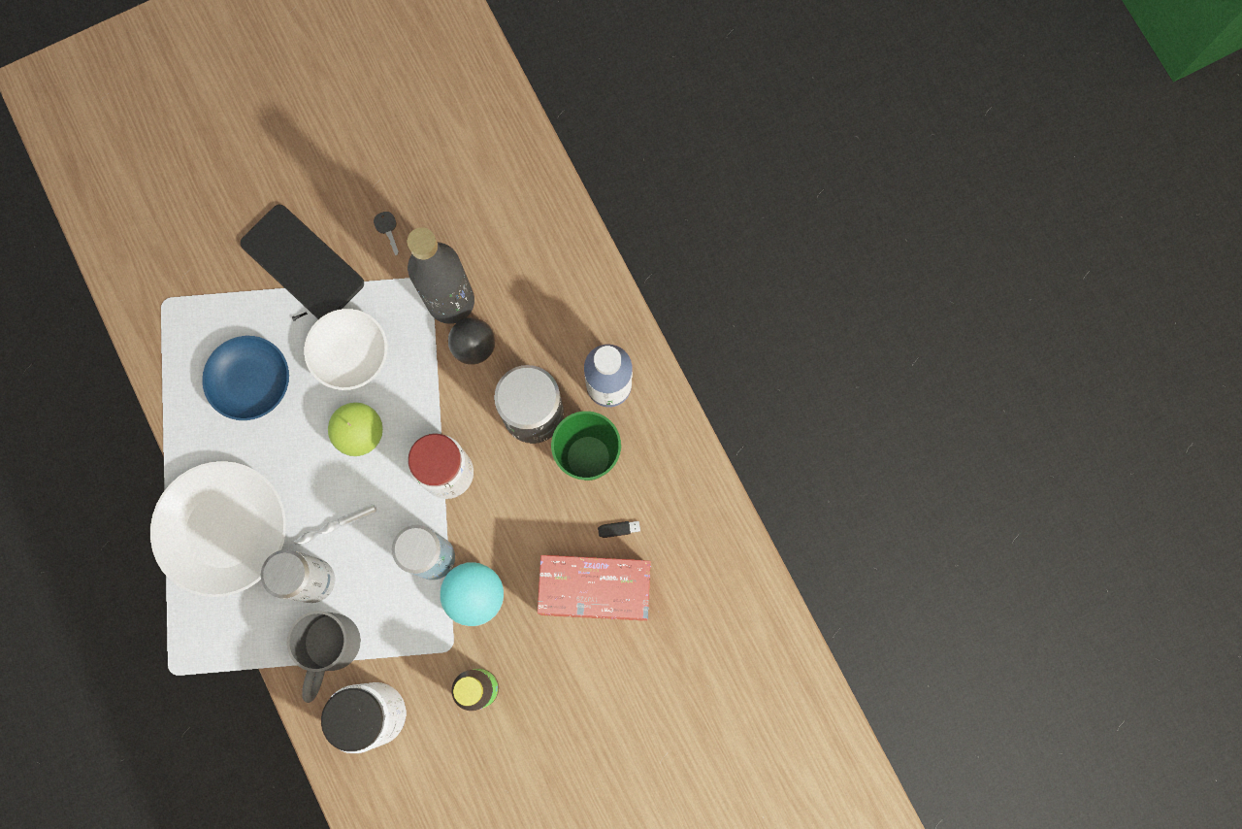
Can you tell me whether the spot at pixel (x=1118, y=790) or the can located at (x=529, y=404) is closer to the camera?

The can located at (x=529, y=404).

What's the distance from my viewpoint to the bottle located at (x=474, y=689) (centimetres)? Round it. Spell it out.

One hundred thirty-seven centimetres.

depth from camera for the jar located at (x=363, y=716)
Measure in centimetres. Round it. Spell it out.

One hundred thirty-five centimetres.

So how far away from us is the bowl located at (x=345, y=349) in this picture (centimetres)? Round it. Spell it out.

One hundred fifty-six centimetres.

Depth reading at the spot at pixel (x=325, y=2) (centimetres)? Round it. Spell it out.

One hundred sixty-five centimetres.

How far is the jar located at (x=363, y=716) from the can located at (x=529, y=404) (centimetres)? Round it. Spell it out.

Thirty-eight centimetres.

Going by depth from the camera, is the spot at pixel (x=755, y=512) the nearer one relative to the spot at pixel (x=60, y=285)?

Yes.

